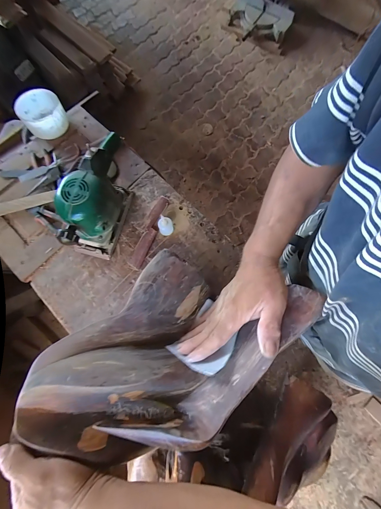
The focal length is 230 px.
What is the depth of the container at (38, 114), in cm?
72.0
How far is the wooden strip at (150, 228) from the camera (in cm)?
64.4
